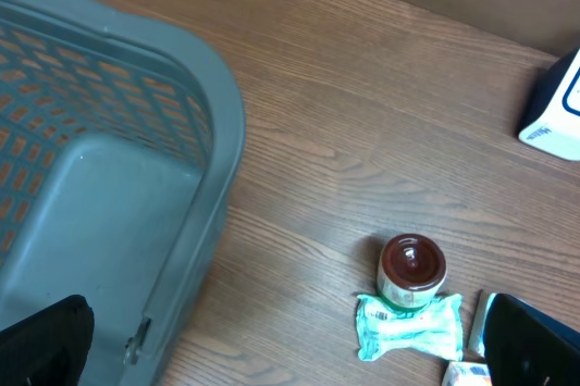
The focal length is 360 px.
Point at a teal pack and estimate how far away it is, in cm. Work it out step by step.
Location: (424, 330)
Opposite edges: (357, 327), (461, 327)
Size in pixels = 461 - 357 = 104 px
True size ~ 11.9 cm
Depth = focal length * true size / size in pixels = 360 * 11.9 / 104 = 41.2 cm
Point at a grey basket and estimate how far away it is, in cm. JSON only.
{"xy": [86, 117], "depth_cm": 40.5}
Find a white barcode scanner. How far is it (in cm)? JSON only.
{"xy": [575, 114], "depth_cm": 41.6}
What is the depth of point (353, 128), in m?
0.48
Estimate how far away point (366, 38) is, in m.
0.51
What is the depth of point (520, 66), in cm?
49.7
